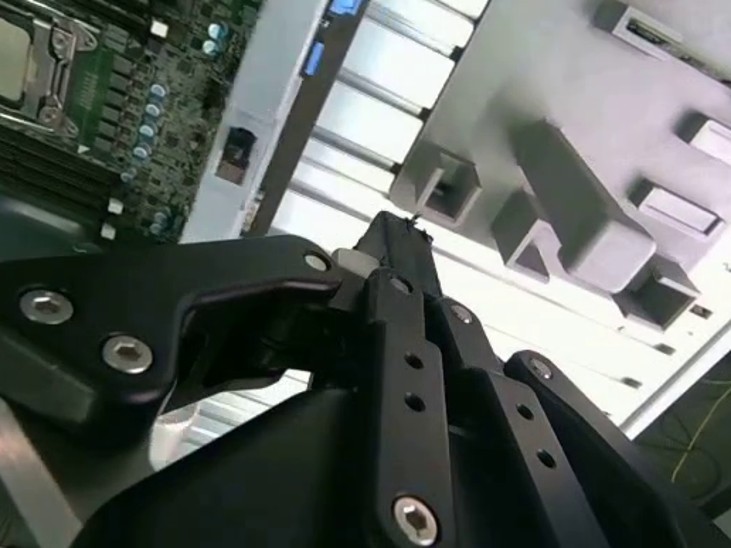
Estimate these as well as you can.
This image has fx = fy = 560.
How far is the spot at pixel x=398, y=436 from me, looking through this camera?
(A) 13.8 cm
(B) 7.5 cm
B
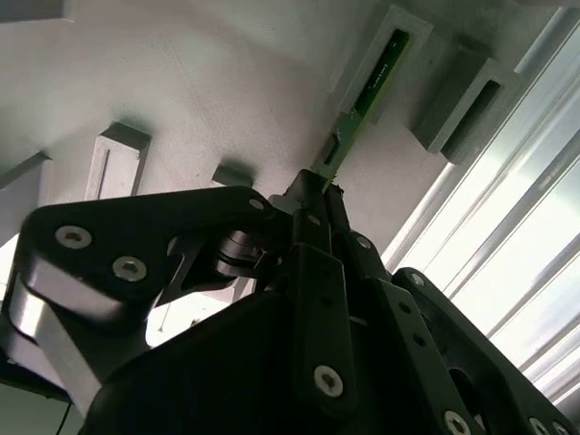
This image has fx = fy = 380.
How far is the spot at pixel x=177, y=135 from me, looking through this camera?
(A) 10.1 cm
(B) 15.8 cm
B
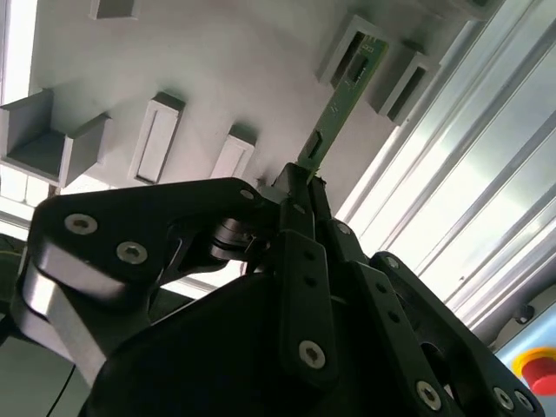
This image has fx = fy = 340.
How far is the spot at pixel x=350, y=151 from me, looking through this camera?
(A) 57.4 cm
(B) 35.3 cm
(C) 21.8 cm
C
